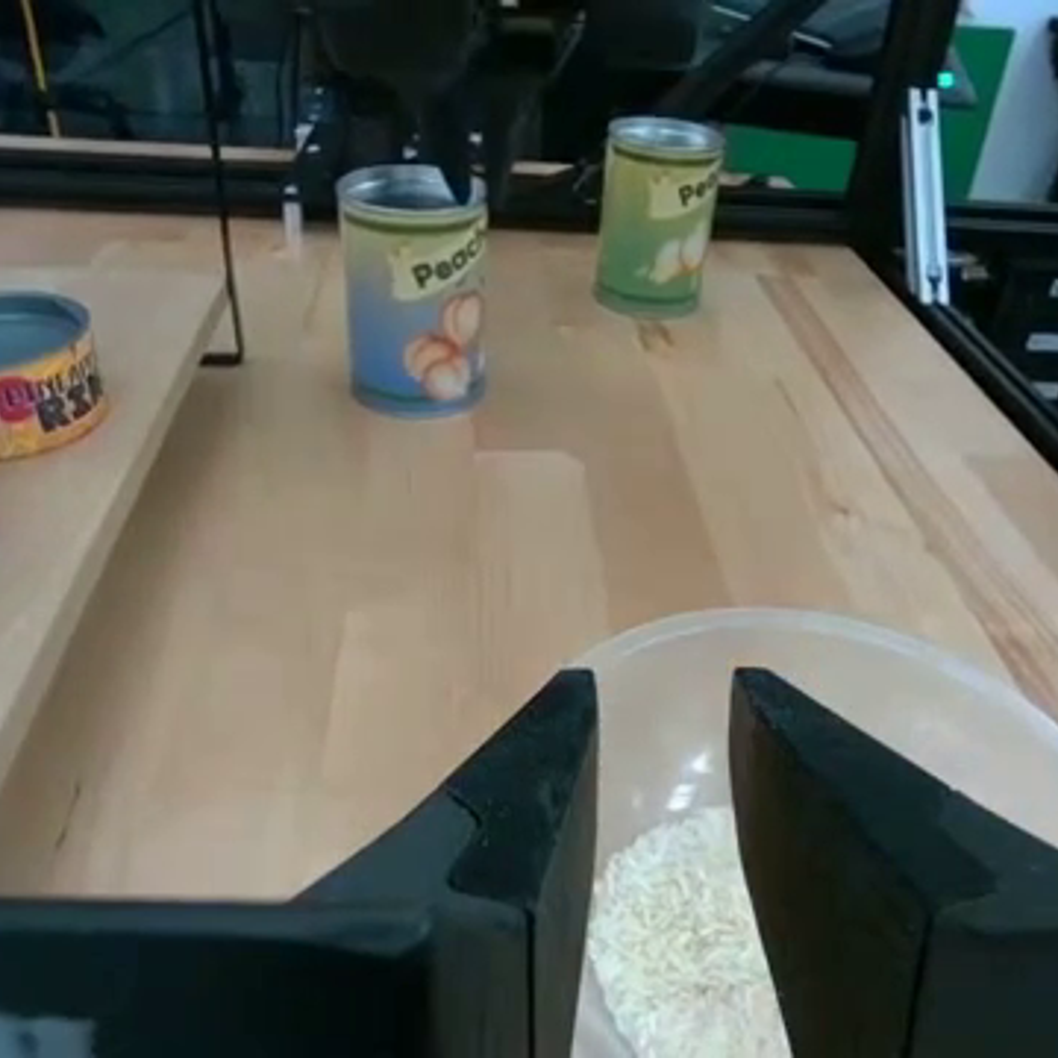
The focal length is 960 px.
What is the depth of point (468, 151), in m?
0.409
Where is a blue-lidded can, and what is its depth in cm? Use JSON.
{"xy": [415, 233], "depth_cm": 39.9}
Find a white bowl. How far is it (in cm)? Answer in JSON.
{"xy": [944, 715], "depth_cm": 26.6}
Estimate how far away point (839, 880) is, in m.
0.072
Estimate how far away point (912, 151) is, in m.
0.637
